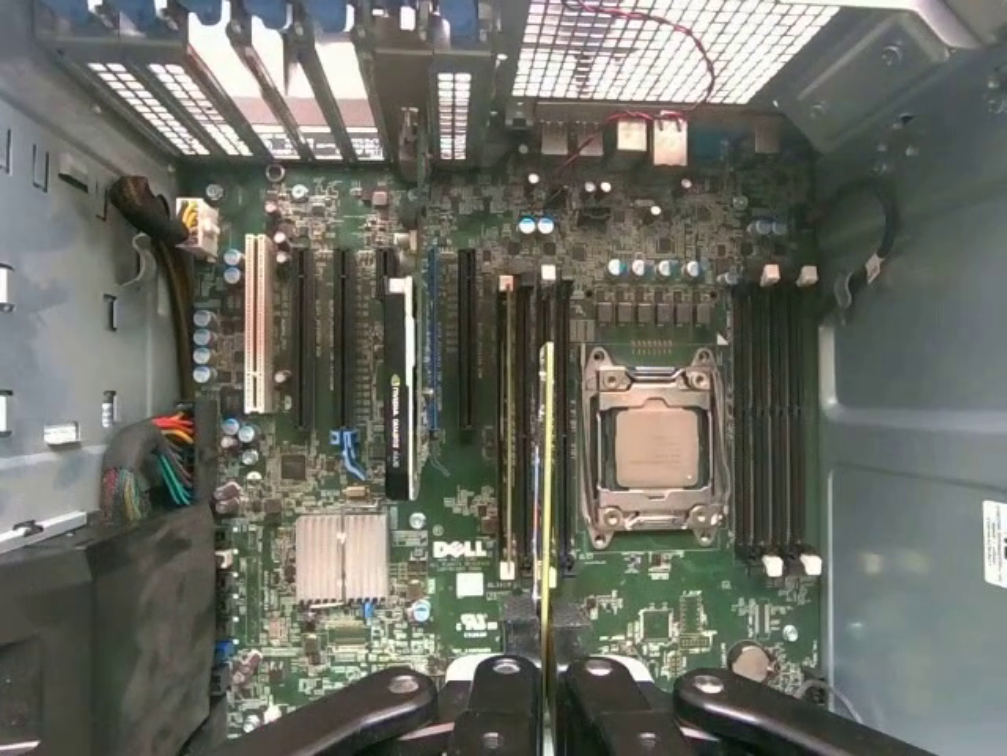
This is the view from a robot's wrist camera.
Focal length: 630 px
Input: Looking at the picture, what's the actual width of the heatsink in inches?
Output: about 1.7 inches
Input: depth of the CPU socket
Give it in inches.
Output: about 12.5 inches
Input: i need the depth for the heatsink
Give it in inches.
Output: about 11.9 inches
